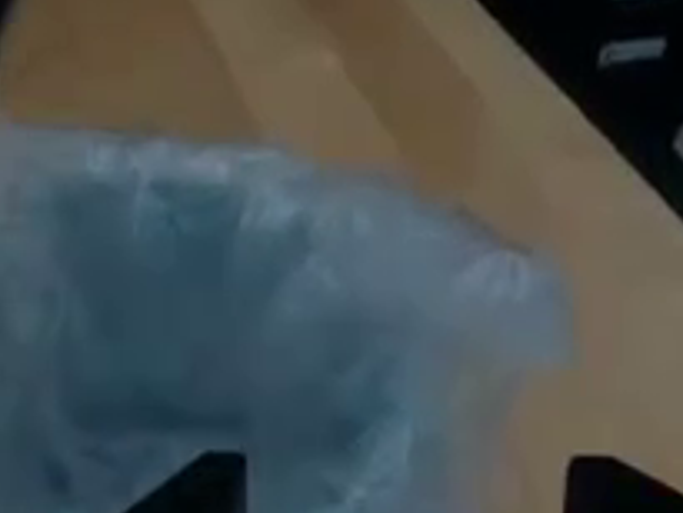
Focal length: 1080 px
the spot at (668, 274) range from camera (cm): 33.1
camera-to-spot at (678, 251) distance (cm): 34.1
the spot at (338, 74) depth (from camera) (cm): 41.5
